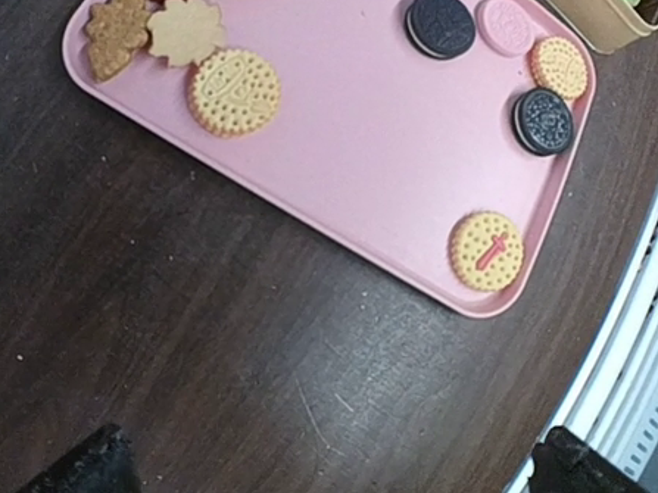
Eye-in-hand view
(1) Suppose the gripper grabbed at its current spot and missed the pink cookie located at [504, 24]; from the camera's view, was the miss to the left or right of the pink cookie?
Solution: left
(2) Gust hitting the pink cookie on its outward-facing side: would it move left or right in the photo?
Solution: left
